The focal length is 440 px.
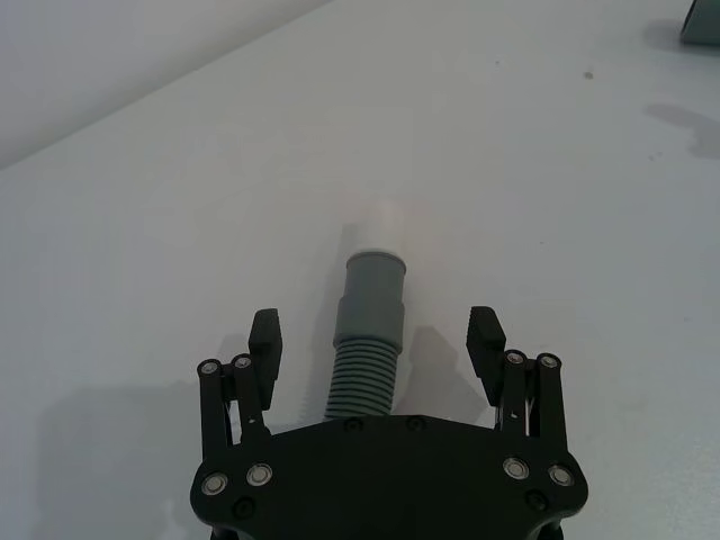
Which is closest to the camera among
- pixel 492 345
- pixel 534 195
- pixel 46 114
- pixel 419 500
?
pixel 419 500

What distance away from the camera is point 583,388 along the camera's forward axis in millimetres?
168

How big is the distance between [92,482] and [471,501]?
172mm

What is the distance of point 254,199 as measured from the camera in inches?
9.99

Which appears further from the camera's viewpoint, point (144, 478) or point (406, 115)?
point (406, 115)

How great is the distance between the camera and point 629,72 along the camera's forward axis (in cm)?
24.9

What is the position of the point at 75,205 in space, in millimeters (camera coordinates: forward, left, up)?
(281, 182, 43)

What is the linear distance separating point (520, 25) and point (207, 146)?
0.221 meters

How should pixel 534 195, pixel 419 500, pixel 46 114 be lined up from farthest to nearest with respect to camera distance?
pixel 46 114
pixel 534 195
pixel 419 500

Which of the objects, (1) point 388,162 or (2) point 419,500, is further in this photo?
(1) point 388,162

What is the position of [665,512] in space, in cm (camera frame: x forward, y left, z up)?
(14.4, -10.0, -7.9)

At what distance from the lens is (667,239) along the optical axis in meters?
0.193

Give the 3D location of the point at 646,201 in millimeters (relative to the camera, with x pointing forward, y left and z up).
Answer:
(205, -134, 33)

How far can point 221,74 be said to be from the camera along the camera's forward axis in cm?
32.8

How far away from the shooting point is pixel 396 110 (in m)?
0.270

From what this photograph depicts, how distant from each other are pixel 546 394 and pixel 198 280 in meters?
0.175

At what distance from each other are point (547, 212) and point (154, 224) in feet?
0.707

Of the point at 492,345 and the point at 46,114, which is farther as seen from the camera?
the point at 46,114

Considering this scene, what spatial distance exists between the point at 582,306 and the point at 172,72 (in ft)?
1.093

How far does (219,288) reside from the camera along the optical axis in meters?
0.226

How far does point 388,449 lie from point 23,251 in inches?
10.79

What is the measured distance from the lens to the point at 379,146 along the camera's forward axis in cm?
25.7

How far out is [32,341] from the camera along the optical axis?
0.230m
